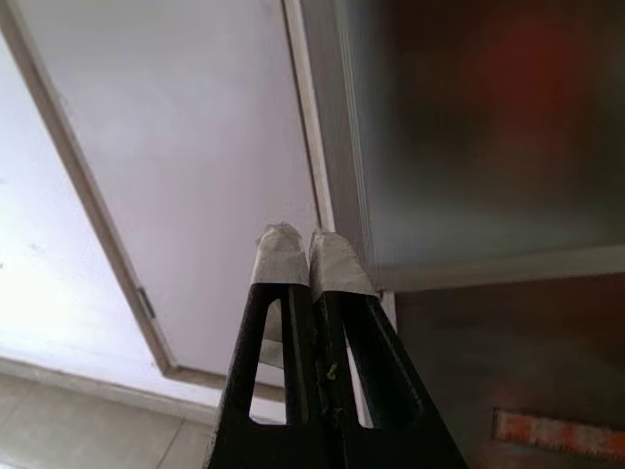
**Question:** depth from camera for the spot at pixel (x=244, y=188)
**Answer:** approximately 1061 mm

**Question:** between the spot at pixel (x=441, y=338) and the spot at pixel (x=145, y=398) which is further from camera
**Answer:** the spot at pixel (x=145, y=398)

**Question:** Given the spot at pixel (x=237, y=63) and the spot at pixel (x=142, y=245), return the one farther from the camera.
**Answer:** the spot at pixel (x=142, y=245)

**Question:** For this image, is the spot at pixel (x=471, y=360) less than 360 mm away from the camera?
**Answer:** no

